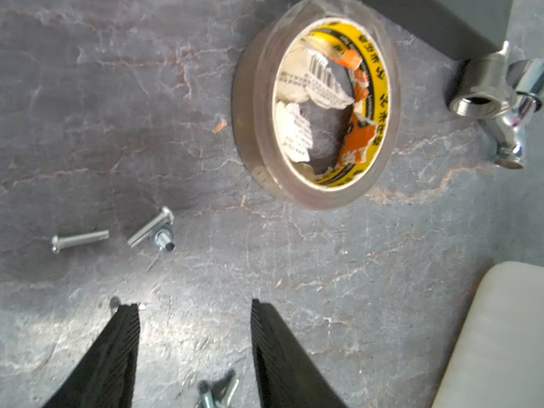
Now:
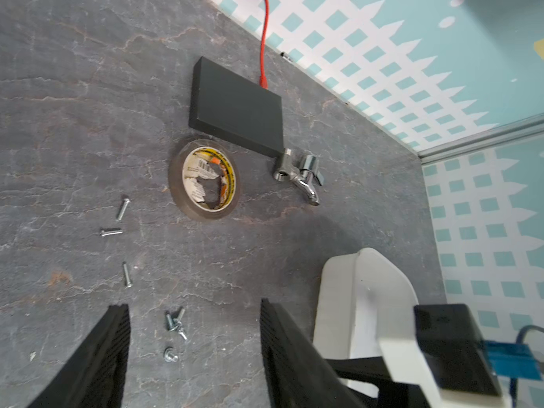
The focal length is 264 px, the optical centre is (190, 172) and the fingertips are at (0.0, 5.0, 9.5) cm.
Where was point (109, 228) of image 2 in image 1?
[72, 229]
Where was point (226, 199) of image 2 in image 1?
[364, 162]
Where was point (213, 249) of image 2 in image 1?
[307, 257]
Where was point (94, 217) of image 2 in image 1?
[35, 198]
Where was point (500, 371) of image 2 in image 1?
out of view
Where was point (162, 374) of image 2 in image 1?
out of view
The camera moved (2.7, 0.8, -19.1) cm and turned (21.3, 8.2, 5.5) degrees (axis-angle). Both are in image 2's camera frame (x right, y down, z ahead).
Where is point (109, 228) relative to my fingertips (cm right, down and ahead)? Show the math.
Match in image 1: (72, 229)
Lens distortion: small
With the camera's turn undone = (72, 229) rotated by (-21.3, -8.2, -5.5) degrees = (7, 376)
Parallax in y = 376 - 228 = 148 px
Pixels from centre = 376 - 172 = 204 px
Depth = (focal length × move down - pixels from centre × move ahead) / parallax = (264 × 0.8 - 204 × (-19.1)) / 148 = (211.2 - (-3896.4)) / 148 = 4107.6 / 148 = 27.8 cm
Right of the camera ≈ -8.6 cm
Down from the camera ≈ 5.5 cm
Offset = (right, down, depth) - fingertips = (-8.6, 5.5, 27.8) - (0.0, 5.0, 9.5) = (-8.6, 0.5, 18.3) cm
Would closing now pinch that exact spot? no
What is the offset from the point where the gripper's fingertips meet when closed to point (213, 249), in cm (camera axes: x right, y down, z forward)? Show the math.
Match in image 1: (307, 257)
Lens distortion: small
With the camera's turn undone = (307, 257) rotated by (-21.3, -8.2, -5.5) degrees = (296, 364)
Parallax in y = 364 - 249 = 115 px
Pixels from centre = 364 - 172 = 192 px
Depth = (focal length × move down - pixels from centre × move ahead) / parallax = (264 × 0.8 - 192 × (-19.1)) / 115 = (211.2 - (-3667.2)) / 115 = 3878.4 / 115 = 33.7 cm
Right of the camera ≈ 2.9 cm
Down from the camera ≈ 9.2 cm
Offset = (right, down, depth) - fingertips = (2.9, 9.2, 33.7) - (0.0, 5.0, 9.5) = (2.9, 4.2, 24.2) cm
Would closing now pinch that exact spot? no
